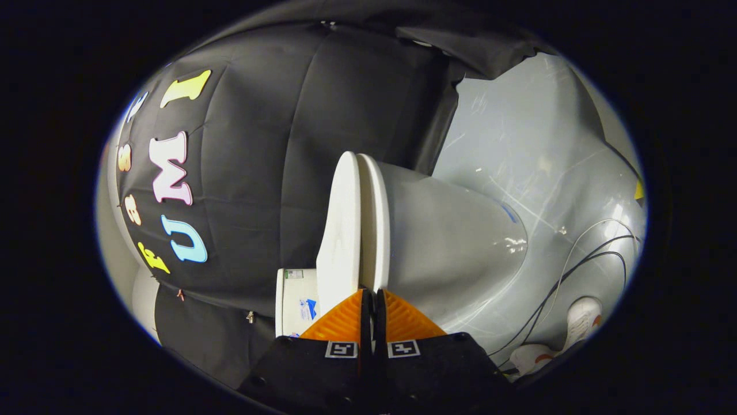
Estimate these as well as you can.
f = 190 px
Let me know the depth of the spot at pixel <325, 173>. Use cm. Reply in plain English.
The spot at pixel <325, 173> appears at a camera distance of 66.7 cm.

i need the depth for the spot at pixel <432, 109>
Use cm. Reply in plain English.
Seen from the camera, the spot at pixel <432, 109> lies at a depth of 60.6 cm.

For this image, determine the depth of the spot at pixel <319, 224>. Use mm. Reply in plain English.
From the lens, the spot at pixel <319, 224> is about 784 mm away.

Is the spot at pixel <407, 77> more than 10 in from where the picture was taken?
yes

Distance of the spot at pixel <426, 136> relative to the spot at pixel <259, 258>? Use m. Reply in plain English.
distance from the spot at pixel <259, 258> to the spot at pixel <426, 136> is roughly 0.989 m

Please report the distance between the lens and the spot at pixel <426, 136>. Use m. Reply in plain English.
The estimated depth of the spot at pixel <426, 136> from the camera is 0.651 m.

